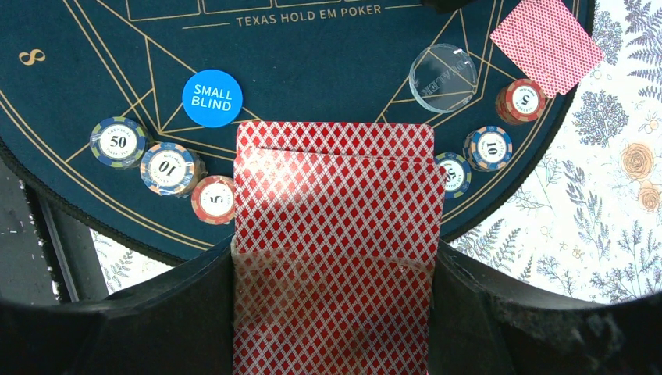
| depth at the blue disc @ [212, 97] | 288 mm. |
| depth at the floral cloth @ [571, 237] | 334 mm. |
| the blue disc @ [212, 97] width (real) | 50 mm. |
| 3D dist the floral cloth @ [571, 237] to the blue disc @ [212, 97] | 366 mm. |
